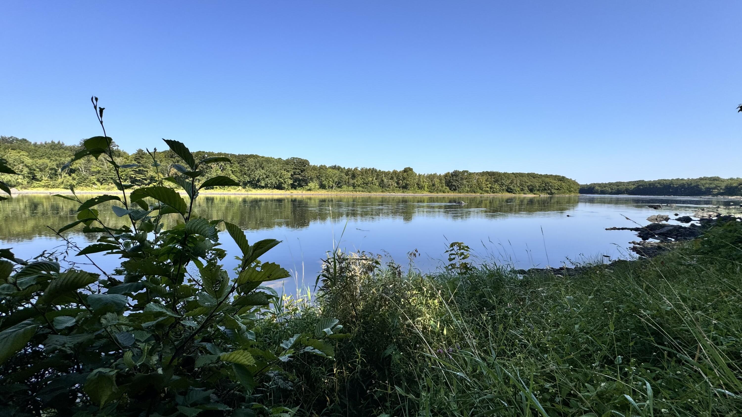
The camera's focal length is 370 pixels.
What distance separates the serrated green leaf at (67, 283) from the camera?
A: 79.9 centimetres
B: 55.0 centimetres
B
